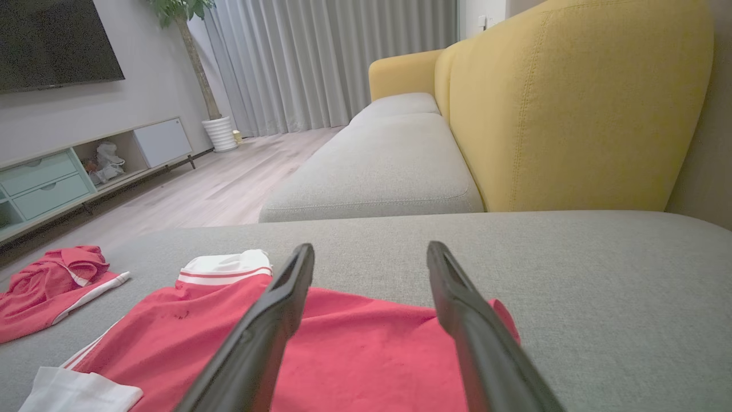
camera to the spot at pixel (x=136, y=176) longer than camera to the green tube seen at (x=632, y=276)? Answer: I don't see the green tube anywhere in the frame.
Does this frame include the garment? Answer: Yes
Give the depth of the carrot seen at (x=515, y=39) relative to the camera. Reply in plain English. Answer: I can't see the carrot here.
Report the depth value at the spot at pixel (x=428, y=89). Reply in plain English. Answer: From the viewpoint of this photo, the spot at pixel (x=428, y=89) is 2.57 m away.
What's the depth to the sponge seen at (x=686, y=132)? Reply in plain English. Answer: I don't see the sponge anywhere in the frame.
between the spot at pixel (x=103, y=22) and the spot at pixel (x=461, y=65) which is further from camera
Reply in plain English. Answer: When the spot at pixel (x=103, y=22) and the spot at pixel (x=461, y=65) are compared by camera distance, the farther is the spot at pixel (x=103, y=22).
